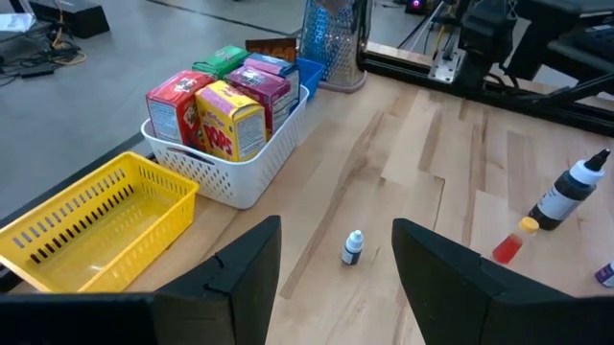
The TCP reaches the small bottle seen at [355, 242] after a tool-frame translation of 3.6 centimeters right, 11.9 centimeters down and 18.1 centimeters forward.
The dark bottle seen at [574, 186] lies to the gripper's right.
Projected onto the approach axis, the distance from the fingertips to the dark bottle seen at [574, 186] comes to 23.3 centimeters.
